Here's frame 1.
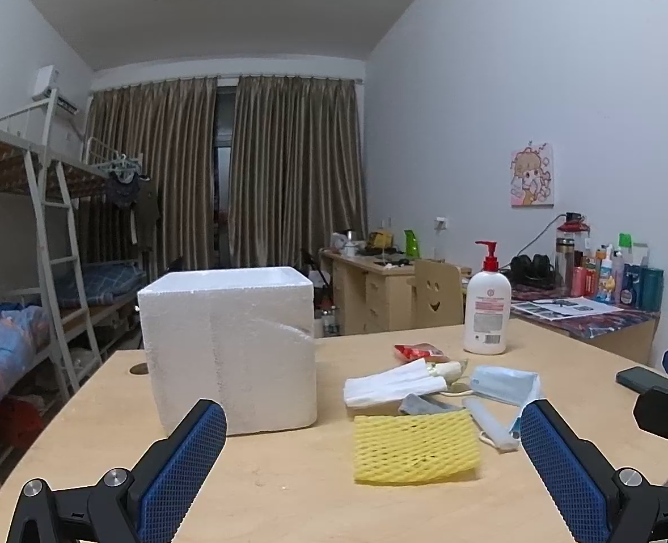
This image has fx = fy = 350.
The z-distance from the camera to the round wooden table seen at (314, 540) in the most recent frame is 7.7 in.
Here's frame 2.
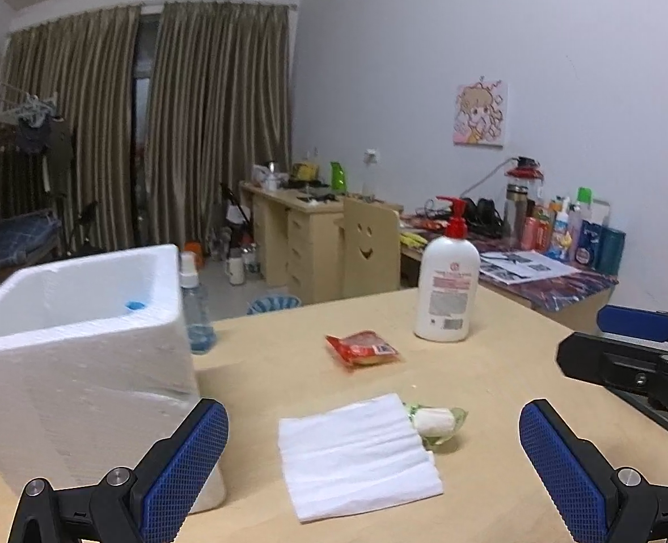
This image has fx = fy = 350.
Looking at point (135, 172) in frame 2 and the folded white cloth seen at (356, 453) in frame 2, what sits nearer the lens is the folded white cloth seen at (356, 453) in frame 2.
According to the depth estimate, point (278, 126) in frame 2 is 134.4 in from the camera.
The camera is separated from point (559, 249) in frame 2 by 37.6 in.
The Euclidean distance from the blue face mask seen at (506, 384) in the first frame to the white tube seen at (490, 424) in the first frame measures 3.3 in.
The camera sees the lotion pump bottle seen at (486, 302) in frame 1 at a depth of 21.4 in.
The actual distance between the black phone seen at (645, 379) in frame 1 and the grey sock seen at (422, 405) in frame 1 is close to 14.8 in.
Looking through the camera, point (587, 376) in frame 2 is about 4.0 in away.
